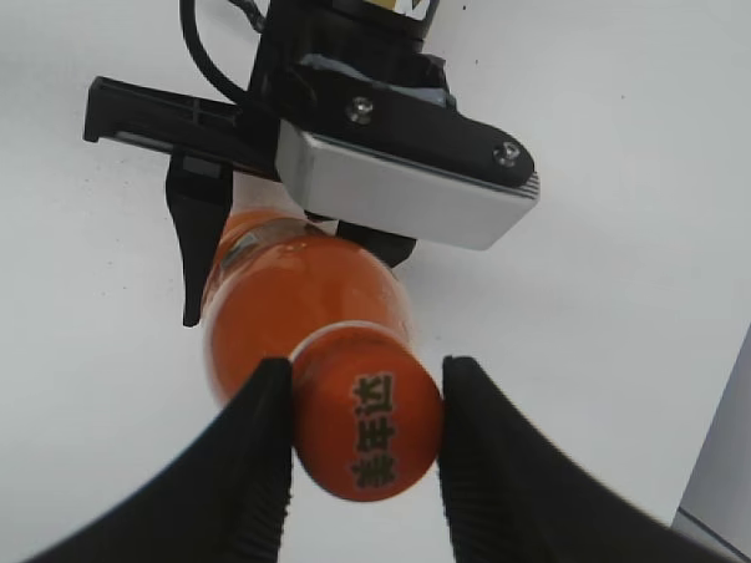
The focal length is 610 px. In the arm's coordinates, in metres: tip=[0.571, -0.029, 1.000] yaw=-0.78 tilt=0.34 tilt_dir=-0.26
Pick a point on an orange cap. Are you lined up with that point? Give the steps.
Orange cap: at (366, 426)
Spot straight below the gripper: (369, 405)
Offset right in the image ≈ -0.004 m
Offset up in the image ≈ 0.001 m
Image right, in the arm's axes = (cos(yaw), sin(yaw)) = (cos(-0.78), sin(-0.78)) = (0.711, -0.703)
Image up, in the arm's axes = (-sin(yaw), cos(yaw)) = (0.703, 0.711)
Move = offset right × image right + offset up × image up = -0.004 × (0.711, -0.703) + 0.001 × (0.703, 0.711) = (-0.002, 0.004) m
Target = tip + move = (0.571, -0.029) + (-0.002, 0.004) = (0.569, -0.025) m
Distance to move = √((-0.002)² + 0.004²) = 0.004 m
Lined up (within 0.02 m)? 0.004 < 0.02, so yes
